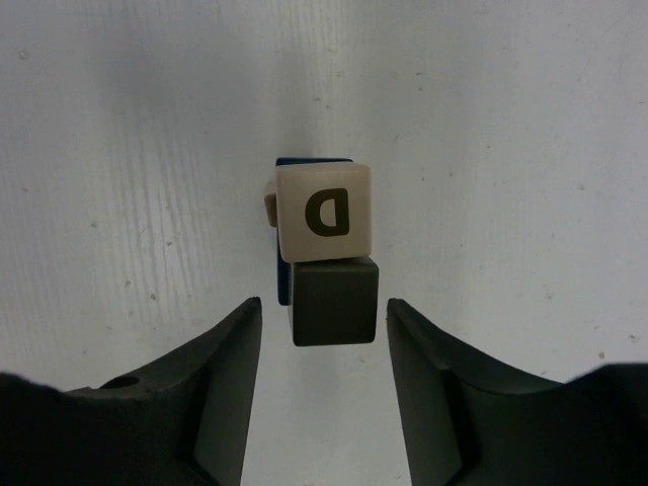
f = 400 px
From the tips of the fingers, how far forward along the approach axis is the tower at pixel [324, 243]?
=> 0.5 cm from the fingertips.
